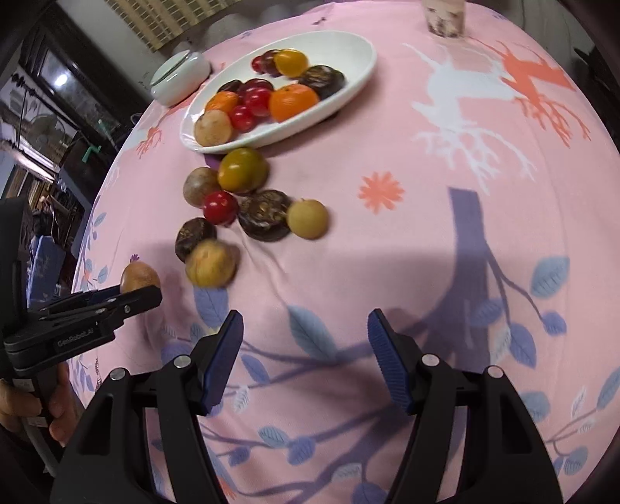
Which is nearer to the camera, would you say: the point at (391,349) or the point at (312,447)?
Answer:
That would be the point at (391,349).
Which is nearer to the camera, would you say: the point at (143,208) or the point at (344,220)?
Answer:
It looks like the point at (344,220) is nearer.
If you measured straight from the point at (391,349) to the point at (312,447) with a ruler, what would you get? Use centimeters.
Answer:
Roughly 10.3 centimeters in a straight line.
Can you tell how far the point at (326,443) is from the camera? Use centimeters.
Answer:
About 11.8 centimeters.
Quick sanity check: the point at (316,76) more than 10 centimeters out from the camera? Yes or no?
Answer:
yes
So how far away from us is the point at (338,65) in this picture? Use centimeters.
Answer:
Around 22.1 centimeters.
